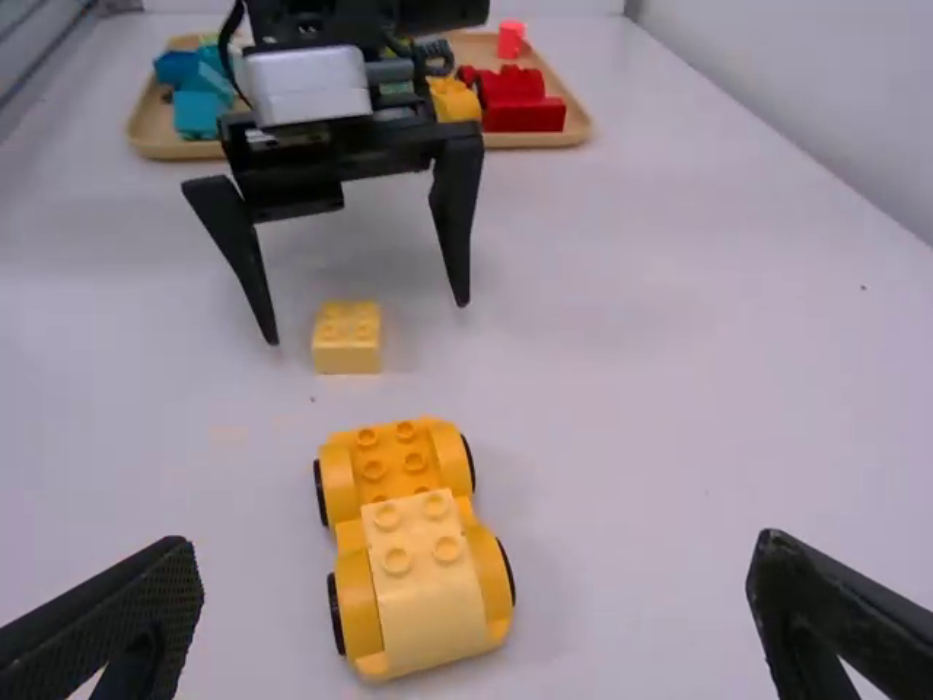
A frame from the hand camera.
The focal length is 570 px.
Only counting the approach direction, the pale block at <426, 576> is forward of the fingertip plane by 6 cm.
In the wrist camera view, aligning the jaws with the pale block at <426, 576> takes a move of 1 cm to the left and 7 cm down.
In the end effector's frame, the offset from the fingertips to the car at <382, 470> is 3 cm to the left, 6 cm down and 11 cm forward.
